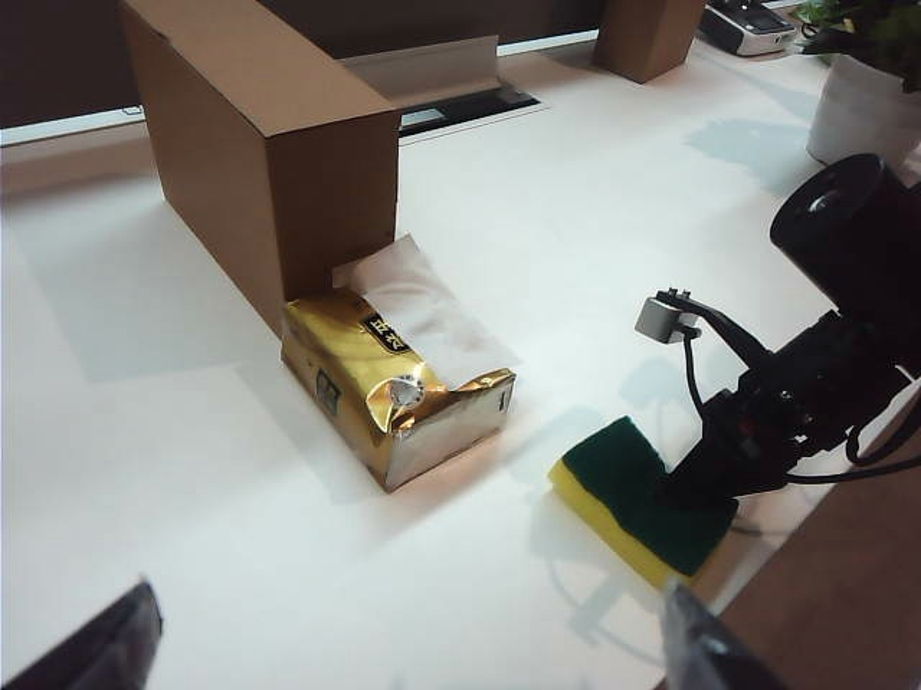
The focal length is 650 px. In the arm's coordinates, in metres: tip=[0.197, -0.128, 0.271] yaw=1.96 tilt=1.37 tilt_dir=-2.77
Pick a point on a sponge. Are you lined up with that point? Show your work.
Sponge: pixel (633, 496)
Where the gripper would land, going straight down: below the image
Offset right in the image ≈ 0.126 m
Offset up in the image ≈ 0.200 m
Image right, in the arm's axes = (cos(yaw), sin(yaw)) = (cos(1.96), sin(1.96)) = (-0.379, 0.925)
Image up, in the arm's axes = (-sin(yaw), cos(yaw)) = (-0.925, -0.379)
Move = offset right · image right + offset up · image up = 0.126 · (-0.379, 0.925) + 0.200 · (-0.925, -0.379) = (-0.233, 0.041) m
Target = tip + move = (0.197, -0.128) + (-0.233, 0.041) = (-0.036, -0.087) m
Length of the move = √((-0.233)² + 0.041²) = 0.237 m
Lined up (within 0.02 m)? 0.237 ≥ 0.02, so no
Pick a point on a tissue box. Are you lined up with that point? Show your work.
Tissue box: pixel (390, 390)
Where the gripper would land, going straight down: below the image
Offset right in the image ≈ -0.026 m
Offset up in the image ≈ 0.233 m
Image right, in the arm's axes = (cos(yaw), sin(yaw)) = (cos(1.96), sin(1.96)) = (-0.379, 0.925)
Image up, in the arm's axes = (-sin(yaw), cos(yaw)) = (-0.925, -0.379)
Move = offset right · image right + offset up · image up = -0.026 · (-0.379, 0.925) + 0.233 · (-0.925, -0.379) = (-0.206, -0.112) m
Target = tip + move = (0.197, -0.128) + (-0.206, -0.112) = (-0.009, -0.240) m
Length of the move = √((-0.206)² + (-0.112)²) = 0.234 m
Lined up (within 0.02 m)? 0.234 ≥ 0.02, so no
